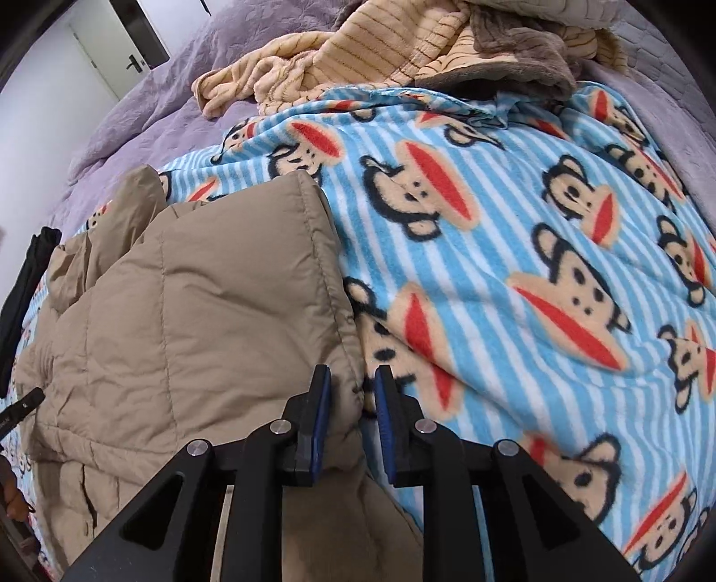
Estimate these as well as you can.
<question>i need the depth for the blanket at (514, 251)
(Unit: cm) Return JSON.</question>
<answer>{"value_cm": 12.4}</answer>
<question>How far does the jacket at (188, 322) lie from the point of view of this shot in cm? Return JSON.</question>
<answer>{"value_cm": 12.4}</answer>
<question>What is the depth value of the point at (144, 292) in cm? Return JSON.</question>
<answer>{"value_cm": 13.5}</answer>
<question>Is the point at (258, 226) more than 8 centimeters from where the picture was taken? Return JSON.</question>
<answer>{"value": true}</answer>
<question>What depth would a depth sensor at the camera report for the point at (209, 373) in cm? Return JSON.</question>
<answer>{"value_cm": 11.4}</answer>
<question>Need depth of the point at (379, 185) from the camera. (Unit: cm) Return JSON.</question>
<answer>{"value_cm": 16.1}</answer>
